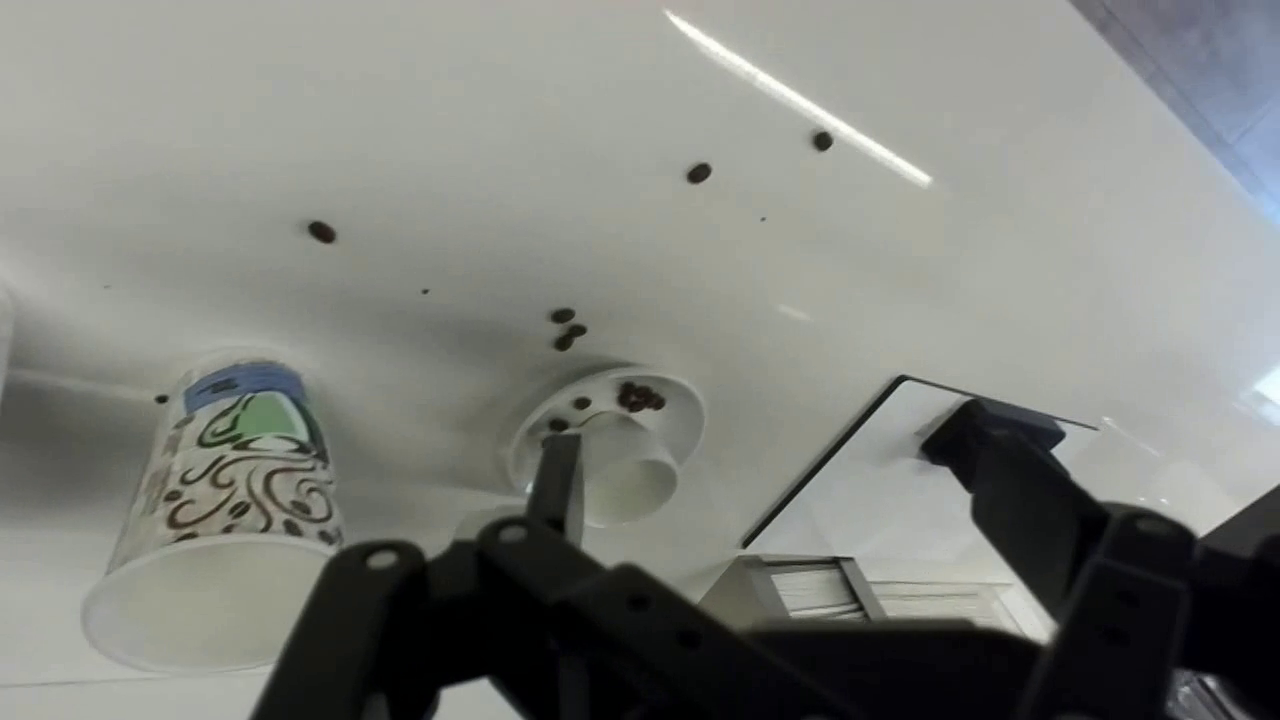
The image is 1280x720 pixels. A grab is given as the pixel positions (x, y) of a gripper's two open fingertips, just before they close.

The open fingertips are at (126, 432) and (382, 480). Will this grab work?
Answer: No

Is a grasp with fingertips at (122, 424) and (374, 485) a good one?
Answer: No

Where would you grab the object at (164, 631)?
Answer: [[59, 555], [311, 580]]

